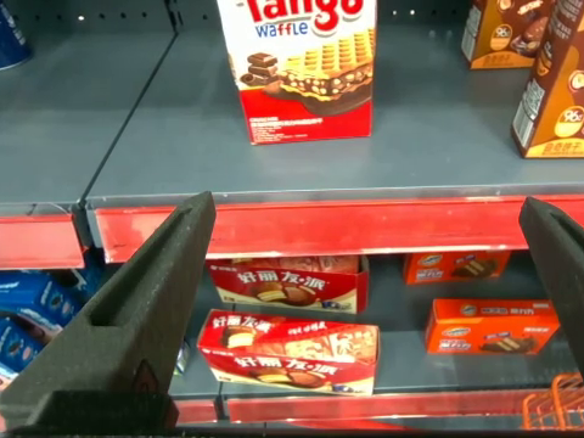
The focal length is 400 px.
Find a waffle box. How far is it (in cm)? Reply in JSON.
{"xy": [280, 352], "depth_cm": 50.2}
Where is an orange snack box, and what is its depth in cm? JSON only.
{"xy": [475, 326], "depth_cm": 56.0}
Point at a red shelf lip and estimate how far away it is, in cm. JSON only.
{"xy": [12, 242], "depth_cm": 27.2}
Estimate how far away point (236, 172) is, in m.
0.289
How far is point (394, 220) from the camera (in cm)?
28.0
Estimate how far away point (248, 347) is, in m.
0.506
